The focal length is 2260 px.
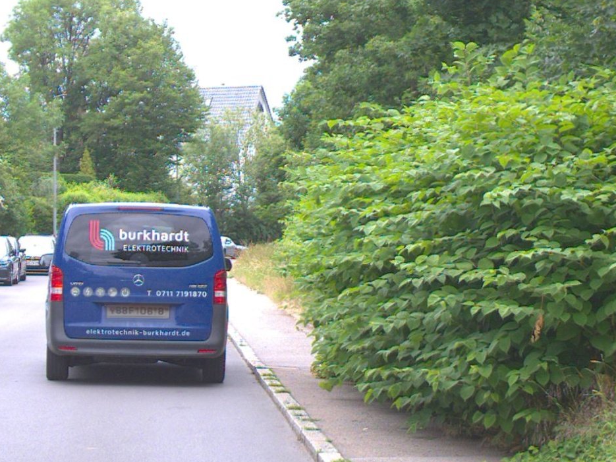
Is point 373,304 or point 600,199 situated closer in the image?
point 600,199

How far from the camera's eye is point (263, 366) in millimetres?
27337

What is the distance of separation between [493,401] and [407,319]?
183 cm

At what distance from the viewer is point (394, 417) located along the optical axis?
1877 cm

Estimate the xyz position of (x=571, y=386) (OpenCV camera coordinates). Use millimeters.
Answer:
(1626, 953, 14030)

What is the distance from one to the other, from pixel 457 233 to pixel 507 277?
1.03 m

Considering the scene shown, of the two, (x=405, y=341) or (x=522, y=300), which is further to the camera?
(x=405, y=341)

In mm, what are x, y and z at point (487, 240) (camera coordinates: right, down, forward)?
(1185, 62, 14984)

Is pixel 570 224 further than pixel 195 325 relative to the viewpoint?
No

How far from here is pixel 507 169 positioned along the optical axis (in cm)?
1455

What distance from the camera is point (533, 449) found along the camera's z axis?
51.5 ft

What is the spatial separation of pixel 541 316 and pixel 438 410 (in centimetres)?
319

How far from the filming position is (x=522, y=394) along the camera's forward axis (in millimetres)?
14269

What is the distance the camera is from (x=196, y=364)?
22.7 meters

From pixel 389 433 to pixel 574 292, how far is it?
3994 mm

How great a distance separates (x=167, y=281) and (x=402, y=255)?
6534mm

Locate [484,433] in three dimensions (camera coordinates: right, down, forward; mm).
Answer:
(1256, 1434, 16167)

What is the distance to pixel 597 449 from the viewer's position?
13.6 m

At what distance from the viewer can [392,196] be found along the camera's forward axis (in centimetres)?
1740

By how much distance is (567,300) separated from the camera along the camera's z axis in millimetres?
13571

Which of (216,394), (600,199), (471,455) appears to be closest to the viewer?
(600,199)

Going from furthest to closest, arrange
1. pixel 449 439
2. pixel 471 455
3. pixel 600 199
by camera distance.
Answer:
pixel 449 439
pixel 471 455
pixel 600 199

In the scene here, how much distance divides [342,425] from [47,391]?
4.97m
